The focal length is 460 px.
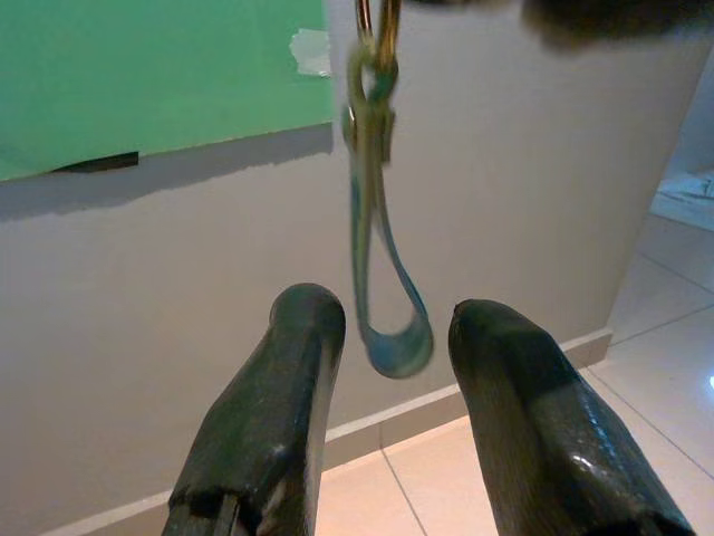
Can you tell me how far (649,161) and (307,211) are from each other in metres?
0.671

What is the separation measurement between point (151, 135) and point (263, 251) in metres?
0.202

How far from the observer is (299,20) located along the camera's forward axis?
0.467 metres

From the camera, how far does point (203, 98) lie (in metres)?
0.468

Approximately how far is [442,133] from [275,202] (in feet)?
0.804

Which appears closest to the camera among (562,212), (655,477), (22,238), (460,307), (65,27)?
(655,477)

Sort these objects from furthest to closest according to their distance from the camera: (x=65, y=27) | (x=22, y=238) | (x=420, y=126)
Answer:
1. (x=420, y=126)
2. (x=22, y=238)
3. (x=65, y=27)

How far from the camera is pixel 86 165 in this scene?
0.452 meters

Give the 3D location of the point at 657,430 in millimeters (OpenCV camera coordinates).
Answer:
(622, 326, 952)

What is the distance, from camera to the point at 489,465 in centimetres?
8.2

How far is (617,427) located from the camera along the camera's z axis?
0.207ft

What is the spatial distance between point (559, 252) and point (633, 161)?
0.208 metres

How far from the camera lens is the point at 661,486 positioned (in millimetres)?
62

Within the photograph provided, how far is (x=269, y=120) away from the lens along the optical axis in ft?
1.667

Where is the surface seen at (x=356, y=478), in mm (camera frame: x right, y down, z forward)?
(-7, 397, 889)

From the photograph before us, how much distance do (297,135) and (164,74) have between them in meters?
0.156

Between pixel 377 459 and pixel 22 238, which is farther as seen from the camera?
pixel 377 459

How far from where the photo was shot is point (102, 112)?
437 mm

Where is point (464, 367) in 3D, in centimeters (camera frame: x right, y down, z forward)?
(2.1, 1.9, 9.1)

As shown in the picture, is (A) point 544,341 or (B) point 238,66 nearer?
(A) point 544,341

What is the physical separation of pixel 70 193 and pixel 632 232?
97.1 cm

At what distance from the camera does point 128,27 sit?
1.351ft

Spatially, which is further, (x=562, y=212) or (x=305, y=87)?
(x=562, y=212)
